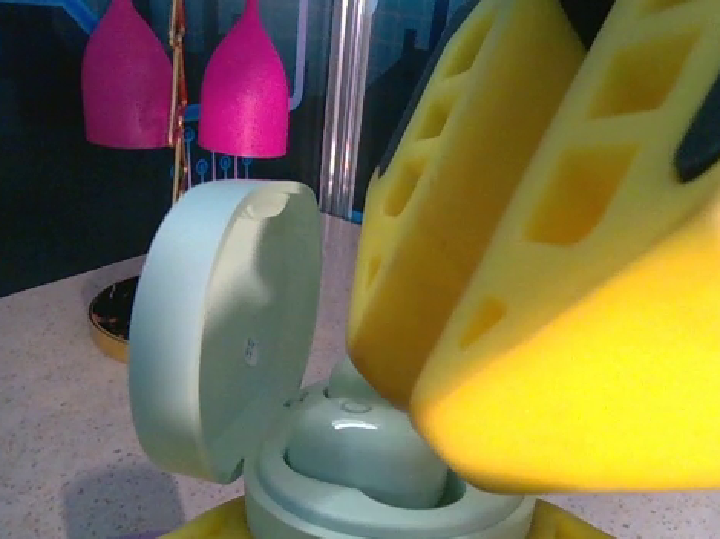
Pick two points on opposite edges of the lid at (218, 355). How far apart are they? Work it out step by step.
True size ≈ 3.7 cm
Edges: (204, 478), (239, 182)
Apparent size = √((239 - 204)² + (478 - 182)²) = 298 px
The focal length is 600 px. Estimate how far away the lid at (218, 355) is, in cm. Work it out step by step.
Depth = focal length × true size / apparent size = 600 × 3.7 / 298 = 7.4 cm
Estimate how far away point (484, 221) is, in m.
0.083
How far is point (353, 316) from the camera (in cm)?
8.4
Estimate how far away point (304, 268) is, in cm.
10.7
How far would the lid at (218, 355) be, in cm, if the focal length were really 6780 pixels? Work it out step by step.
Depth = focal length × true size / apparent size = 6780 × 3.7 / 298 = 84.2 cm
